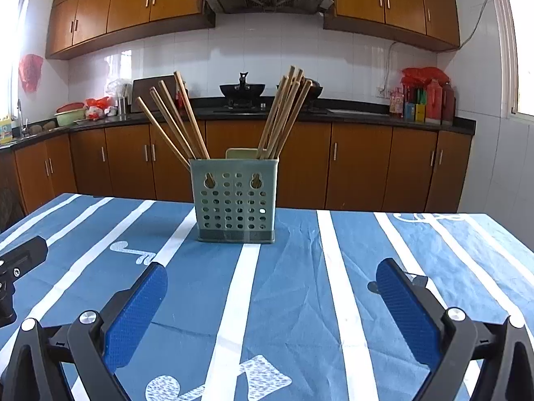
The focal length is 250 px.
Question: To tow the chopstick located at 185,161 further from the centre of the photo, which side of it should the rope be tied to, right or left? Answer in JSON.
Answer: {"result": "left"}

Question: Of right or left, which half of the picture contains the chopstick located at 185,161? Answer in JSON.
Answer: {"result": "left"}

